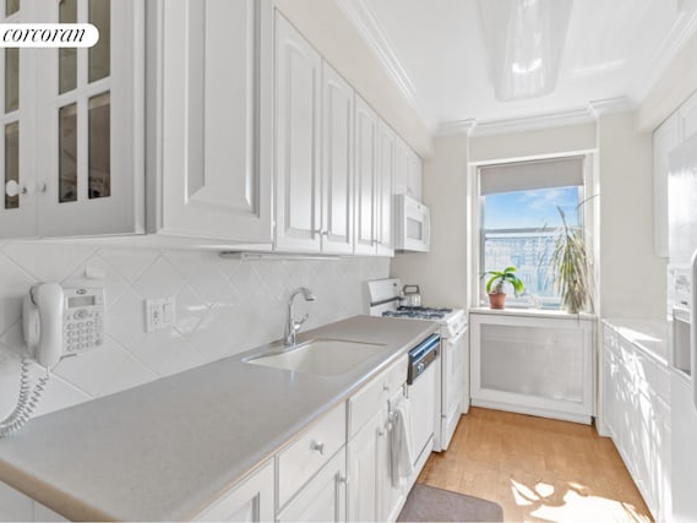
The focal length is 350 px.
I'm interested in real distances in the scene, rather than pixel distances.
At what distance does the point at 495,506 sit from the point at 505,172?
2727mm

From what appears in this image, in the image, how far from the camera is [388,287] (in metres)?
3.09

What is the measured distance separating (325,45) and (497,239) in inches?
99.3

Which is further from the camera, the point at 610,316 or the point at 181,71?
the point at 610,316

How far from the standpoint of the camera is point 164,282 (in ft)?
4.13

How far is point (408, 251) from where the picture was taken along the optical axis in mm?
3252

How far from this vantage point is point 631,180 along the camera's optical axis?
2691 mm

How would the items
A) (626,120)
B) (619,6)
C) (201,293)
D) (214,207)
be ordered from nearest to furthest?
(214,207), (201,293), (619,6), (626,120)

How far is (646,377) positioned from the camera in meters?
1.78

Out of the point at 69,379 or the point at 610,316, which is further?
the point at 610,316

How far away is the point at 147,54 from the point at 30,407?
0.88 meters

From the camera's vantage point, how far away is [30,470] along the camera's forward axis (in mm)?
721

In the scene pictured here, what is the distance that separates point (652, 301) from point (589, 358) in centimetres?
62

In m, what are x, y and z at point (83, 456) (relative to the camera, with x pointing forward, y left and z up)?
(0.78, 0.57, -0.42)

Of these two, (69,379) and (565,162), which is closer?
(69,379)

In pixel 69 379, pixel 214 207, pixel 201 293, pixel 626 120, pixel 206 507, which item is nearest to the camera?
pixel 206 507

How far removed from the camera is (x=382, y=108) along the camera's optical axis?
2214mm

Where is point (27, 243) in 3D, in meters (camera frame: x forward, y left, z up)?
(0.93, 0.82, 0.05)

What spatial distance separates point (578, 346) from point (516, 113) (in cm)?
202

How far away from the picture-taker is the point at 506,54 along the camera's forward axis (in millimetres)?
1911

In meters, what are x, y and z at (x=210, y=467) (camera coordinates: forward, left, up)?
(0.73, 0.28, -0.42)

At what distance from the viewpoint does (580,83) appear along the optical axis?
96.0 inches

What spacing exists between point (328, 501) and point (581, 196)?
3242mm
